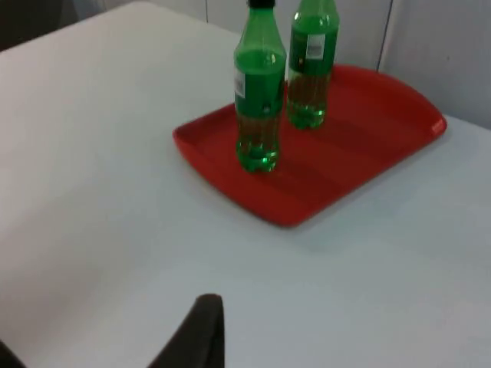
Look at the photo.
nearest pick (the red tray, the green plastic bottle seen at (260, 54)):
the green plastic bottle
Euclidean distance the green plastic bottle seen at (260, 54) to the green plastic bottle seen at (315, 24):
12.3 centimeters
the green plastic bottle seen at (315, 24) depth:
61.0 centimeters
